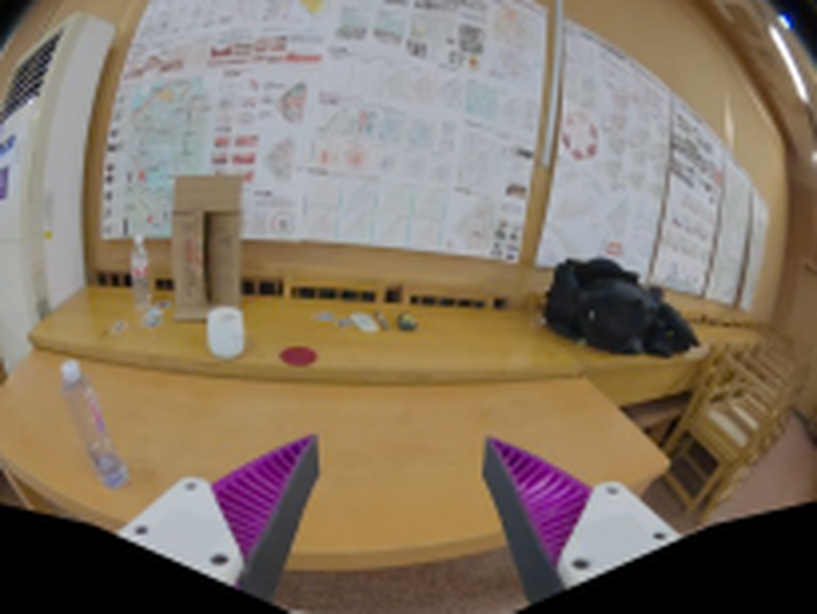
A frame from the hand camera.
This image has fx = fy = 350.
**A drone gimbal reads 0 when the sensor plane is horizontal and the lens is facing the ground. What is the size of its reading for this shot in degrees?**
70 deg

